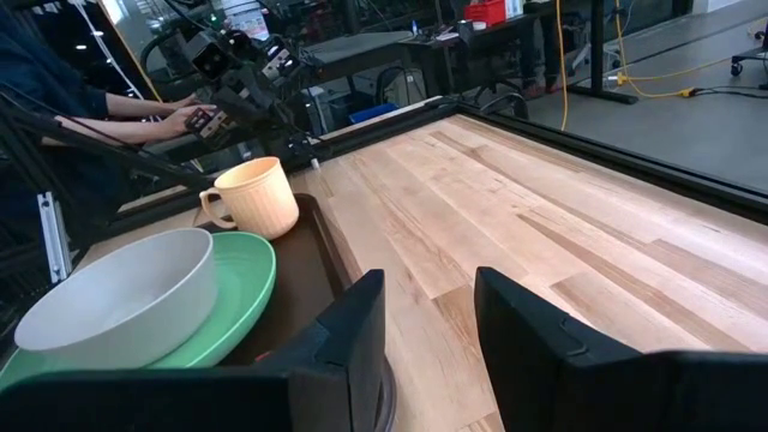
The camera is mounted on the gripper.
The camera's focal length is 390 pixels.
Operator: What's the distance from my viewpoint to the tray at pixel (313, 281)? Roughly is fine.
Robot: 0.40 m.
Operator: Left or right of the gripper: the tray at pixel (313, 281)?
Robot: Left.
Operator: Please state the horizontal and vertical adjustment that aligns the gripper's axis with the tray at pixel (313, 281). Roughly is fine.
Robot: Left: 0.09 m, down: 0.15 m.
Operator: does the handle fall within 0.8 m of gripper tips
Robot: Yes.
